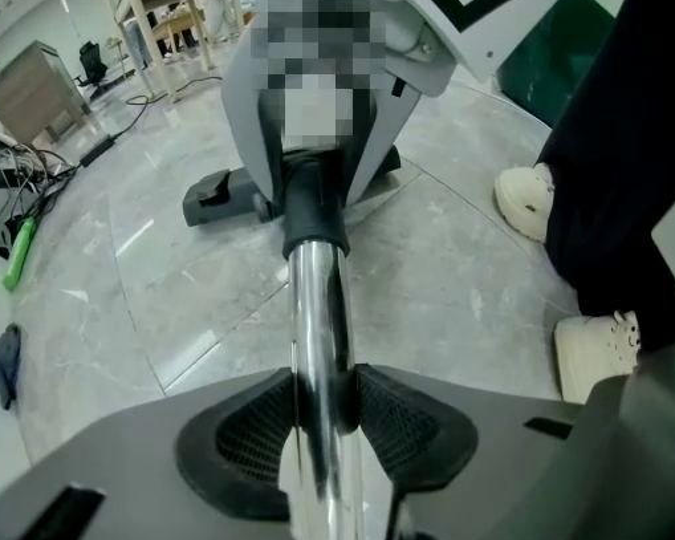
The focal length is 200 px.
**Does the spot at (226, 198) lie farther from the camera than the chrome tube at (321, 327)?**
Yes.

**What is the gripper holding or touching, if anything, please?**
A shiny metal tube

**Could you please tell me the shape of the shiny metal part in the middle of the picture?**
A long, straight cylinder

**distance from point (238, 224) to the spot at (226, 198)?**
40mm.

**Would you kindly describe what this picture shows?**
A wide-angle indoor view looks down along a shiny metal tube joined to a grey and black device on a glossy grey tiled floor, with a person in dark trousers and cream shoes standing on the right and furniture and cables on the left.

